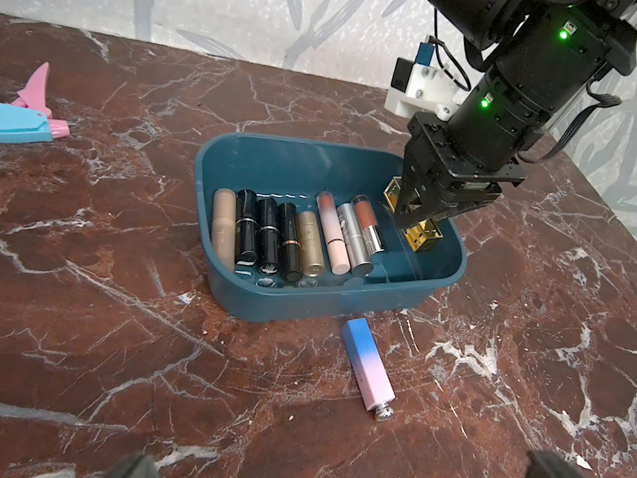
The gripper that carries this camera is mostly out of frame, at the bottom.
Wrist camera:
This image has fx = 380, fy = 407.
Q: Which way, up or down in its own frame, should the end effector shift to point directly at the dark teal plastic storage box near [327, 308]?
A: Down.
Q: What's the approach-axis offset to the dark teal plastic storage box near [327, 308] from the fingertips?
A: 20.4 centimetres forward.
